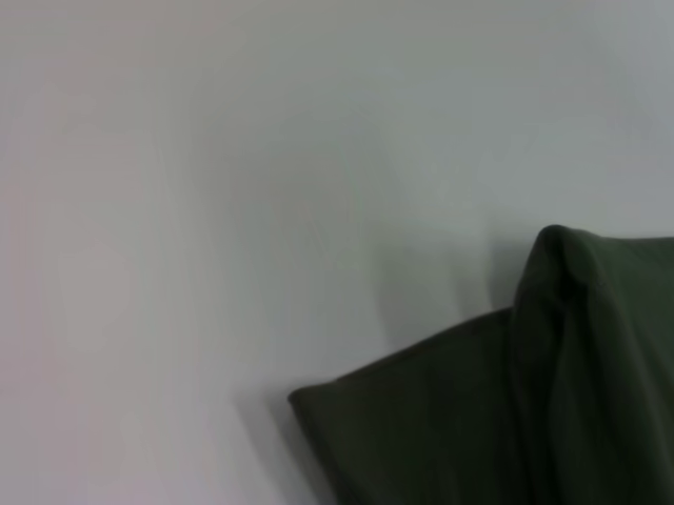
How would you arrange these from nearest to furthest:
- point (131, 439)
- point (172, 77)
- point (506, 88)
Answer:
point (131, 439)
point (172, 77)
point (506, 88)

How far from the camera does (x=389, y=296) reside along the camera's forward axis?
0.840 ft

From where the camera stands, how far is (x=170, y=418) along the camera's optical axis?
0.646ft

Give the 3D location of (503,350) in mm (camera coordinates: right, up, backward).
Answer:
(69, -38, -258)

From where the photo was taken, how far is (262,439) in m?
0.20

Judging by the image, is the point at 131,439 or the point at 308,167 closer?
the point at 131,439

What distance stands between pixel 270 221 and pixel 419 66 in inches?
5.84

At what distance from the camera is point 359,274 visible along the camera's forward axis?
10.07 inches

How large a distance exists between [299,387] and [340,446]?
2.4 centimetres

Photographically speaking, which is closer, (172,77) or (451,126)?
(172,77)

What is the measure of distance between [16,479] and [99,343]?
0.04 m

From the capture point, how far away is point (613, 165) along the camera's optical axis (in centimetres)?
37.3

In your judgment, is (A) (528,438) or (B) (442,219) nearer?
(A) (528,438)

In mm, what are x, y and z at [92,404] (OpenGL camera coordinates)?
(-70, -43, -190)

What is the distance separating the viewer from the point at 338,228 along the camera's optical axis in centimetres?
26.4

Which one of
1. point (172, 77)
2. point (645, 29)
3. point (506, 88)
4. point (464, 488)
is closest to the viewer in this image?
point (464, 488)

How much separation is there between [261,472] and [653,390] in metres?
0.15

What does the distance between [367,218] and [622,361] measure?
113 millimetres

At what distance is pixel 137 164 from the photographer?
0.24 meters

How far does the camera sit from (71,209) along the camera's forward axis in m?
0.22

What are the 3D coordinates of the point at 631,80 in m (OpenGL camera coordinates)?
(0.203, 0.119, -0.437)

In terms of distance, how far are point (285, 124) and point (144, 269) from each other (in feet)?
0.33

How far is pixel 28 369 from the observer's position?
18.8 centimetres
